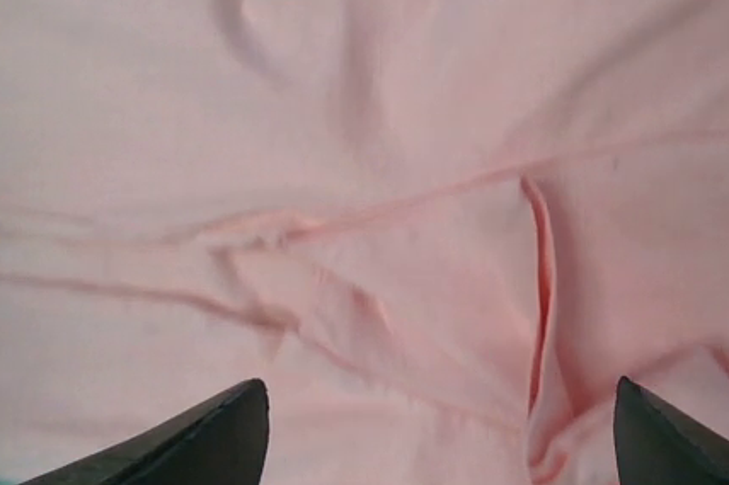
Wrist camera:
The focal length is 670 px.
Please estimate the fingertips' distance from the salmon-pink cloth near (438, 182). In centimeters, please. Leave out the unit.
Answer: 12
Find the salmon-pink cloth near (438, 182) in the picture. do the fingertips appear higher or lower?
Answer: lower
